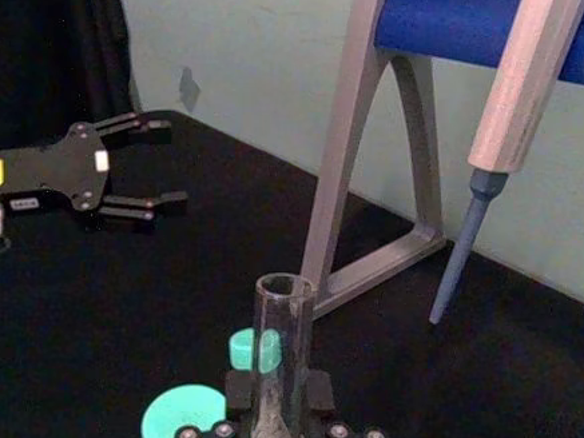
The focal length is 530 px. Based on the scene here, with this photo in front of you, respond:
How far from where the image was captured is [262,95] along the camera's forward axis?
2.238ft

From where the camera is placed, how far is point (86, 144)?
37.3cm

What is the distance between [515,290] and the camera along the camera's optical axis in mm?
442

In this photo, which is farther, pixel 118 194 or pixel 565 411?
pixel 118 194

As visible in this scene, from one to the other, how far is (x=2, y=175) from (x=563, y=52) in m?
0.34

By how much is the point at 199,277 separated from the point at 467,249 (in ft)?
0.83

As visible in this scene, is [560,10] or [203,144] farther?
[203,144]

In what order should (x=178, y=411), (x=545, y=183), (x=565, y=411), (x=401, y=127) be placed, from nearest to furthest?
(x=178, y=411)
(x=565, y=411)
(x=545, y=183)
(x=401, y=127)

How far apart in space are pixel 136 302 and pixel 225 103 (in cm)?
40.2

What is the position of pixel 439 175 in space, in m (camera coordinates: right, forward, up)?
(0.123, 0.454, 0.037)

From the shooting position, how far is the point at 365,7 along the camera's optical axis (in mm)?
335

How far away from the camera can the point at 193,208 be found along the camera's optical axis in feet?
1.90

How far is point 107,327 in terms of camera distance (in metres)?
0.41

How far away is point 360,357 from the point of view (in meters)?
0.38

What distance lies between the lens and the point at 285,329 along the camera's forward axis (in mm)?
138

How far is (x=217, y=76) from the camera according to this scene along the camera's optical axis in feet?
2.46

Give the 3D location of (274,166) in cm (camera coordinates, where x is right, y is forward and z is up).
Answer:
(-2.3, 67.3, 6.7)

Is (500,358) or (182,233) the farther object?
(182,233)

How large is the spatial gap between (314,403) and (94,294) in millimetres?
354

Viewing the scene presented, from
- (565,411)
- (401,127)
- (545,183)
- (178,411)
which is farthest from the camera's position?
(401,127)

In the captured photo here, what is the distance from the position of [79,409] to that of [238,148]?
45.0 centimetres

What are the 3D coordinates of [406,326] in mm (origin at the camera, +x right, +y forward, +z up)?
(87, 409, -82)

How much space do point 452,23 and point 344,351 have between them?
0.23 meters
